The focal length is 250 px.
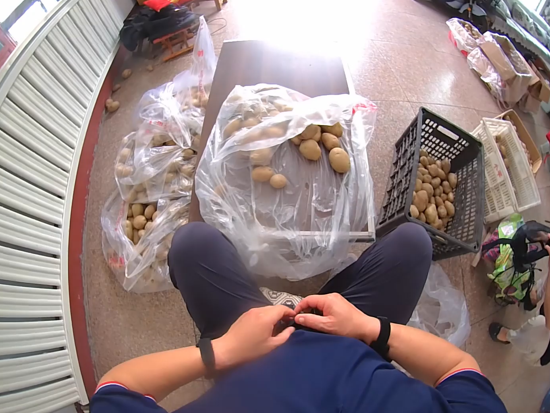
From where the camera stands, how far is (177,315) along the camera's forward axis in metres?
0.83

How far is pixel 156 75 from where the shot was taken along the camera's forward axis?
118.8 centimetres

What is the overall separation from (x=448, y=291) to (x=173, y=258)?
0.96 metres

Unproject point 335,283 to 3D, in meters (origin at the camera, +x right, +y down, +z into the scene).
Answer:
(0.184, 0.230, 0.699)

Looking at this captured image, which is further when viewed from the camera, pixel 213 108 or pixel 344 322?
pixel 213 108

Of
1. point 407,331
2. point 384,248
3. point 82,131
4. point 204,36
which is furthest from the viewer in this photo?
point 82,131

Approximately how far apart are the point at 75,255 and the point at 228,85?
0.95 m

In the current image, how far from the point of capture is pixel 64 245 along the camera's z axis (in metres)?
0.69

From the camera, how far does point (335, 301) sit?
1.239 feet

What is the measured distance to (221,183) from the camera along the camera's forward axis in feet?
2.15

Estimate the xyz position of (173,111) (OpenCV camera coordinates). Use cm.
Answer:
(-41.5, -39.9, 89.7)

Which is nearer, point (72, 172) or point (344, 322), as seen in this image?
point (344, 322)

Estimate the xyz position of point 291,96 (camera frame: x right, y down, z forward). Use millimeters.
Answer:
(54, -339, 700)

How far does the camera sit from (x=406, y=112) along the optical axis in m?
1.06

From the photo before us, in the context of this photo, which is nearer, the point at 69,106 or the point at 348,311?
the point at 348,311

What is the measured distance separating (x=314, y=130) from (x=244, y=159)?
216 millimetres

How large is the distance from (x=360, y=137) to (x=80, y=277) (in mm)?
1259

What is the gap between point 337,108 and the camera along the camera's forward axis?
58.2 centimetres

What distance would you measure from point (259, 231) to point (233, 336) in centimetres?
32.4

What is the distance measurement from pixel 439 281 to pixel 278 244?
69.0cm

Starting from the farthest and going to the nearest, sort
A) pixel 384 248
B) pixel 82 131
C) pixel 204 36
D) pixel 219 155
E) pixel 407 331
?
pixel 82 131
pixel 204 36
pixel 219 155
pixel 384 248
pixel 407 331

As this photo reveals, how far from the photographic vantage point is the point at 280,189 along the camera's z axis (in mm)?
689

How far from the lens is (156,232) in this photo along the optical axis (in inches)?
30.37
